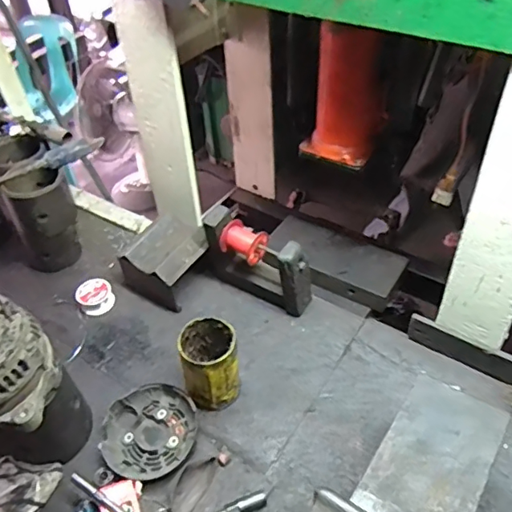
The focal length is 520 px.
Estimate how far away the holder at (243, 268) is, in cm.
81.7
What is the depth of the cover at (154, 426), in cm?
69.4
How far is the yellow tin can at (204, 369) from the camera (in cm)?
70.8
